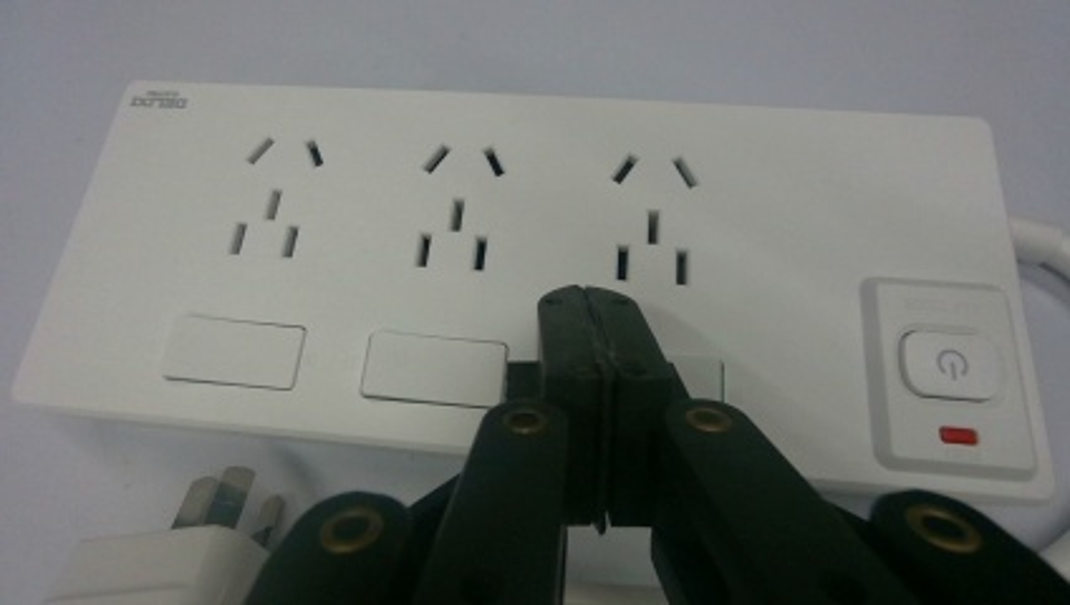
How much does the power button measure along its longest side, in meters? Format: JSON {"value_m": 0.018}
Could you tell me how far apart the white power strip seen at (329, 235) and the power button seen at (952, 366) really are, in meters? Format: JSON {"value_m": 0.133}
Measure the width of the power button from the image. Give it in meters. Format: JSON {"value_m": 0.013}
What depth would a depth sensor at the camera report for the power button, in meters? Format: JSON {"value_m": 0.107}
